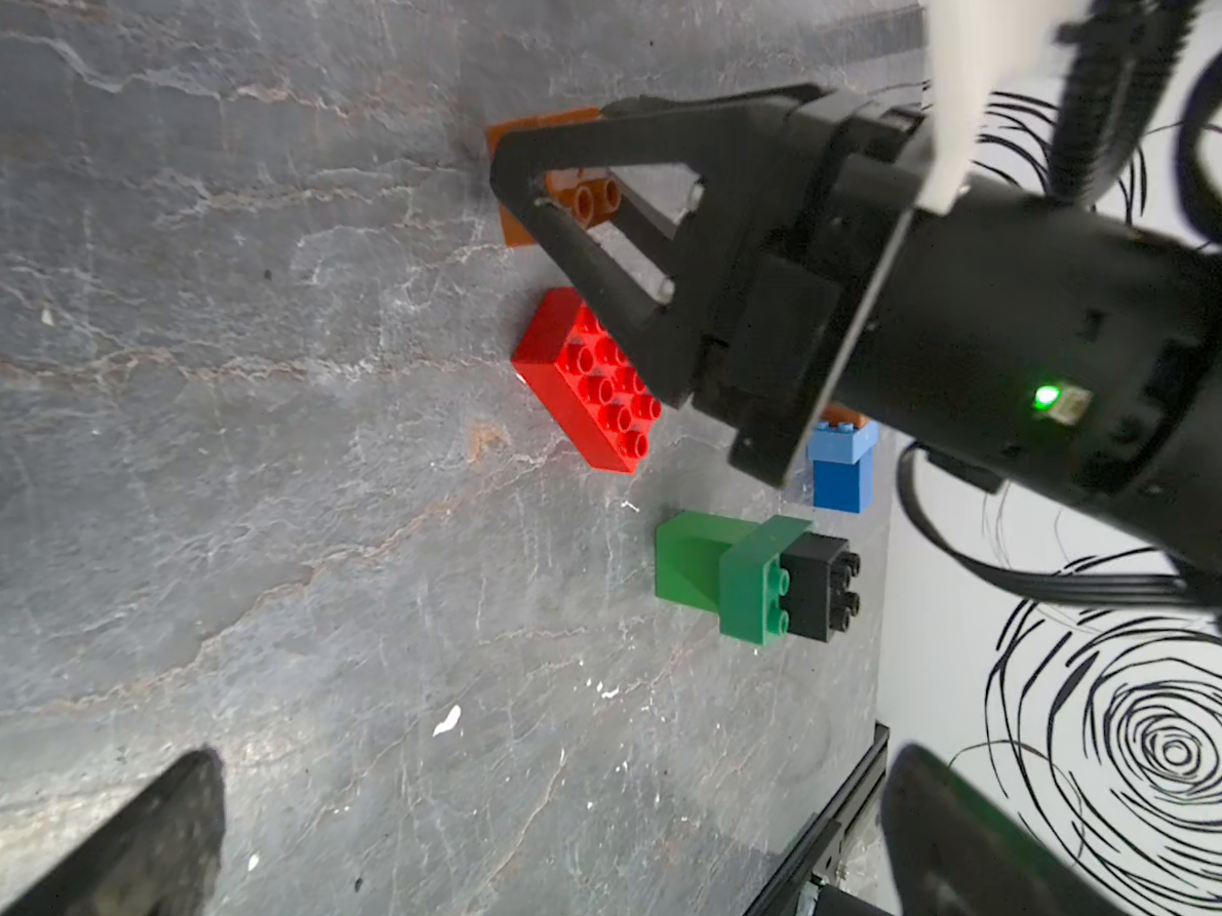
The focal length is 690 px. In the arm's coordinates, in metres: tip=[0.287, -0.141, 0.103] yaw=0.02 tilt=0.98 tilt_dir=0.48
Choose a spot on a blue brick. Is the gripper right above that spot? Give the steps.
Blue brick: pixel (845, 480)
Spot straight below the gripper: (201, 610)
Gap right in the picture ≈ 0.437 m
Gap up in the picture ≈ -0.046 m, ignoring height (the point only appears above the landing spot because of the viewpoint)
Picture right, in the arm's axes = (cos(yaw), sin(yaw)) = (cos(0.02), sin(0.02)) = (1.000, 0.020)
Picture up, in the arm's axes = (-sin(yaw), cos(yaw)) = (-0.020, 1.000)
Move = gap right × picture right + gap up × picture up = 0.437 × (1.000, 0.020) + (-0.046) × (-0.020, 1.000) = (0.438, -0.037) m
Target = tip + move = (0.287, -0.141) + (0.438, -0.037) = (0.725, -0.178) m
Distance to move = √(0.438² + (-0.037)²) = 0.440 m
Lined up (within 0.02 m)? 0.440 ≥ 0.02, so no
